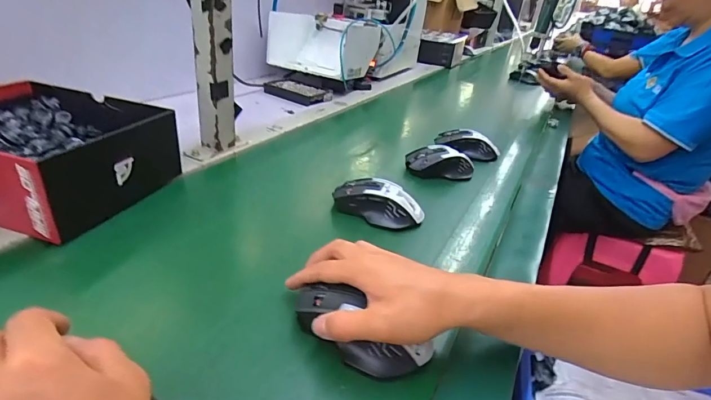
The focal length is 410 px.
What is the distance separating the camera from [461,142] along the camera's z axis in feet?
2.382

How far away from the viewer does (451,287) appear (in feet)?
0.988

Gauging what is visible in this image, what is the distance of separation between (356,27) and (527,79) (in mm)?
774

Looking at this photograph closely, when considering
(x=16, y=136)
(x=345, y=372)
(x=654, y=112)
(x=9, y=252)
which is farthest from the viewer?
(x=654, y=112)

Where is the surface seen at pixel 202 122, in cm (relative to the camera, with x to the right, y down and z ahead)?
(-22.6, -11.5, 59.9)

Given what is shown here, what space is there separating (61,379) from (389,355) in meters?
0.206

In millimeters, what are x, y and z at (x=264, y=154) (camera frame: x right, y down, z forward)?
(-150, -75, 667)

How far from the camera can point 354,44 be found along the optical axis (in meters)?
1.056

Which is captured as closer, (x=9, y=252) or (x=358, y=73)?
(x=9, y=252)

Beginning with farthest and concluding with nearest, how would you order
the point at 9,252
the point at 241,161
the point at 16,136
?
1. the point at 241,161
2. the point at 16,136
3. the point at 9,252

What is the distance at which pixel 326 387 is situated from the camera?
298 millimetres

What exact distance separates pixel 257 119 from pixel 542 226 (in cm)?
55.2

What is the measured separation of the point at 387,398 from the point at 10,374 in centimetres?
22.1

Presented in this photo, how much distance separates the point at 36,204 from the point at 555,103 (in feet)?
4.013

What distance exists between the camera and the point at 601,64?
1.806m

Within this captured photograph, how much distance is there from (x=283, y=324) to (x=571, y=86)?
1063 mm

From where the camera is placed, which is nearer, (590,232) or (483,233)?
(483,233)

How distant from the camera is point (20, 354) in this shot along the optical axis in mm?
181

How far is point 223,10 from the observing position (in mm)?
533

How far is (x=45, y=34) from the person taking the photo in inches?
26.40

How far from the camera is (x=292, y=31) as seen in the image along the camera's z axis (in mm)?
1038

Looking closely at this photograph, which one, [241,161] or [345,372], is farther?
[241,161]

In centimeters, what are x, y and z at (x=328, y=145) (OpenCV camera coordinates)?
(-5.0, -10.3, 76.1)
